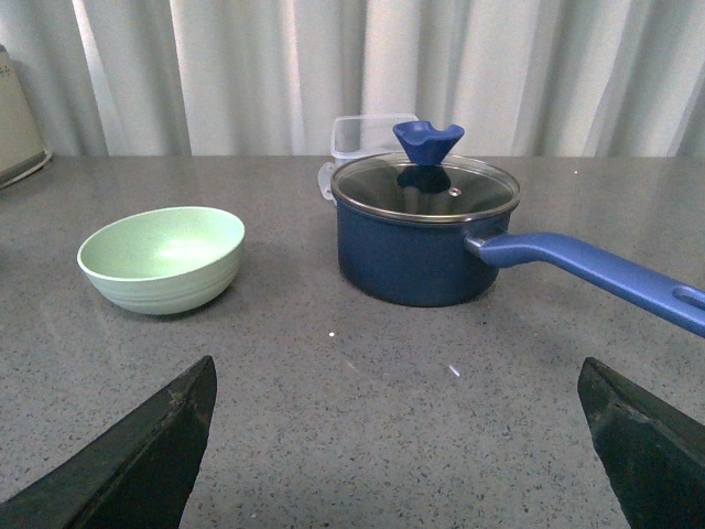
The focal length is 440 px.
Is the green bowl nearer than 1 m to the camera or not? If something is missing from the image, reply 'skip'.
Yep.
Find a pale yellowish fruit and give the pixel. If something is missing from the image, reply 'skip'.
skip
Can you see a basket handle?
Nope.
